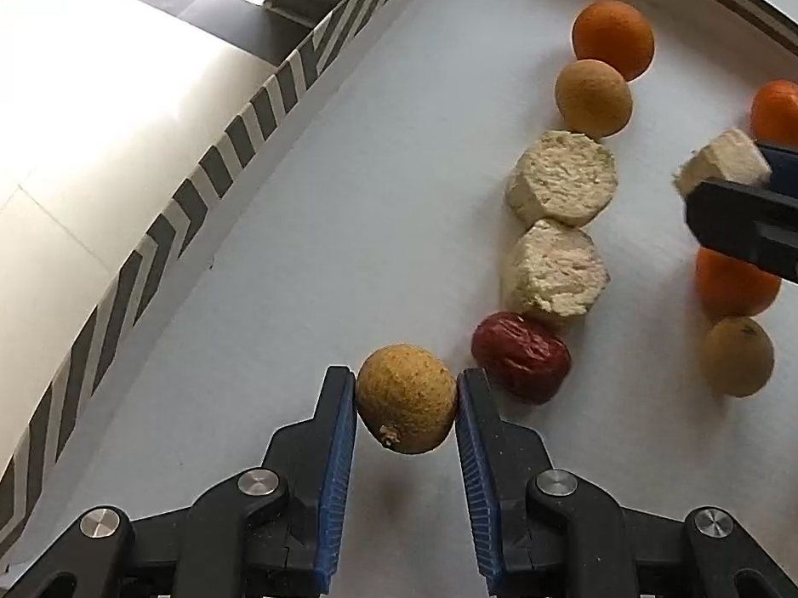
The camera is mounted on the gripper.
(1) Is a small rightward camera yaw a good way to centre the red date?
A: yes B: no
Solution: A: yes
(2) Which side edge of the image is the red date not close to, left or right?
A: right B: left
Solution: B: left
